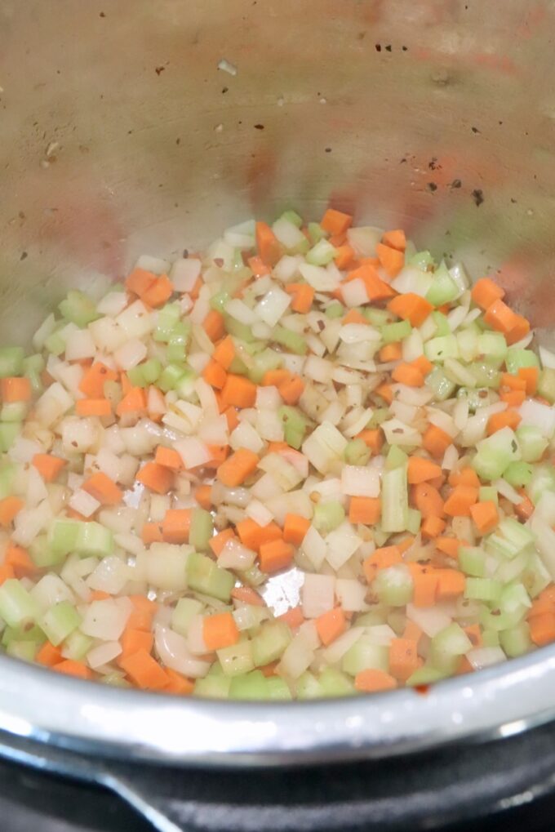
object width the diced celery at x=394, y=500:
0.9 centimetres
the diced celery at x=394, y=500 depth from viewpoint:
39.2 centimetres
